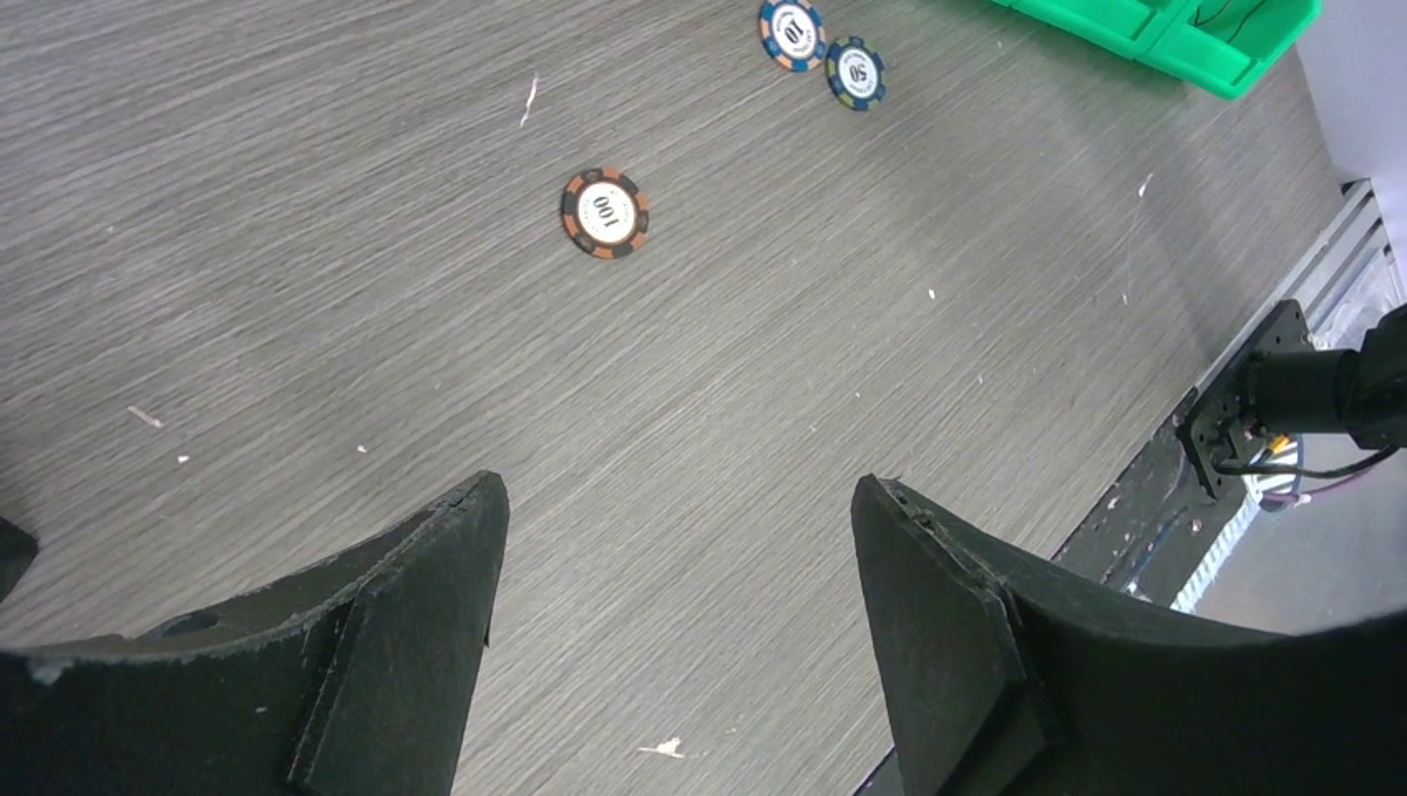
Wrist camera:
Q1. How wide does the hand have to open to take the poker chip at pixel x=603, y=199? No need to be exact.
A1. I'd say 4cm.

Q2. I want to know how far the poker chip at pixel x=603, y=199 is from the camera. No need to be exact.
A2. Maybe 32cm.

